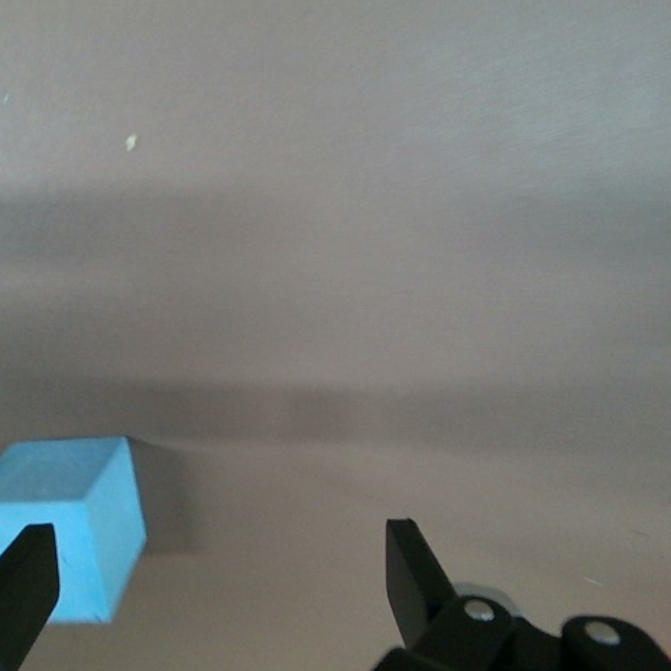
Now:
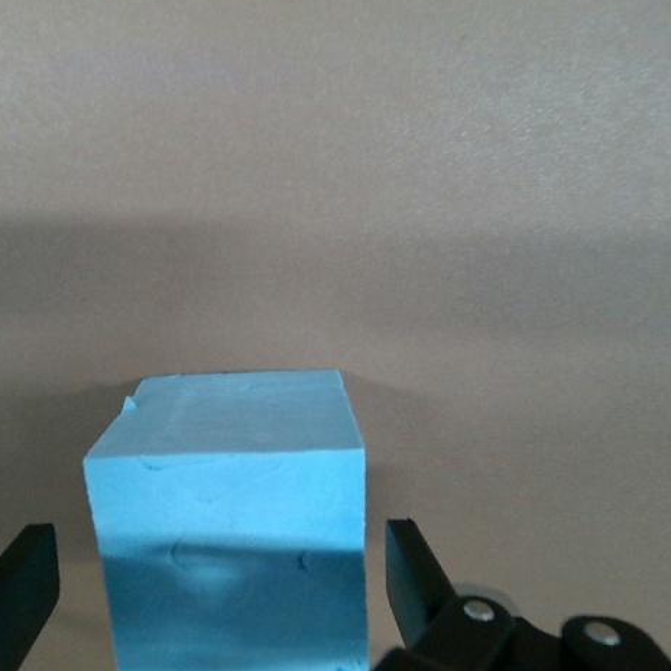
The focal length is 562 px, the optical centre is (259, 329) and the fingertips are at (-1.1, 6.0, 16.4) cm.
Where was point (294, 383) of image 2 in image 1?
[90, 449]
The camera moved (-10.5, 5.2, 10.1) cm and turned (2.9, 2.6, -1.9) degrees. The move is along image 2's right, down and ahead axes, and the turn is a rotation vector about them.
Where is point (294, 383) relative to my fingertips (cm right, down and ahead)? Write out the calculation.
Same point in image 1: (90, 449)
Lens distortion: small
With the camera's turn undone = (90, 449) rotated by (-2.9, -2.6, 1.9) degrees = (55, 475)
Disparity in x = 55 - 294 = -239 px
Pixels from centre = 55 - 259 = -204 px
Depth = (focal length * move right - pixels from centre * move ahead) / disparity = (562 * (-10.5) - (-204) * 10.1) / (-239) = (-5901 - (-2060.4)) / (-239) = -3840.6 / (-239) = 16.1 cm
Right of the camera = (x - centre x) * depth / focal length = (294 - 259) * 16.1 / 562 = 1.0 cm
Down from the camera = (y - centre y) * depth / focal length = (383 - 329) * 16.1 / 562 = 1.5 cm
From the fingertips = (right, down, depth) - fingertips = (1.0, 1.5, 16.1) - (-1.1, 6.0, 16.4) = (2.1, -4.5, -0.3) cm
Would the fingertips close on that exact spot? no
